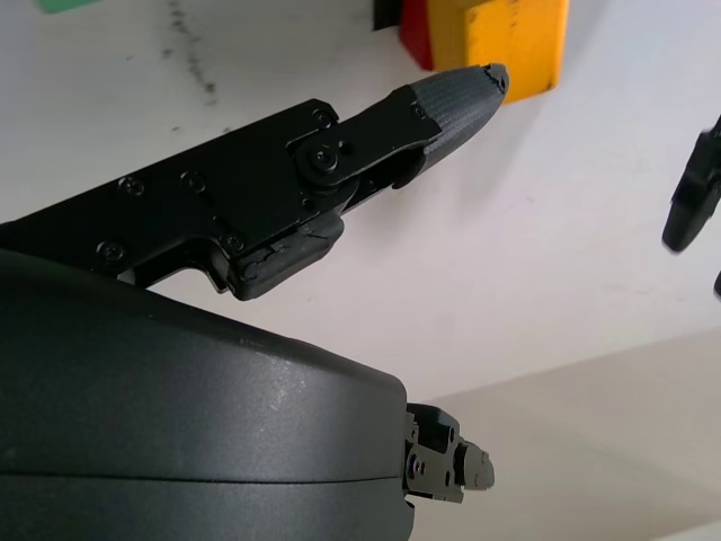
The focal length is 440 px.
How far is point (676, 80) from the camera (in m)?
0.334
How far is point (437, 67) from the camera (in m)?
0.224
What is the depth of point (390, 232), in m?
0.392
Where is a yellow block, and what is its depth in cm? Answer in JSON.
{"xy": [519, 34], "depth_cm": 18.2}
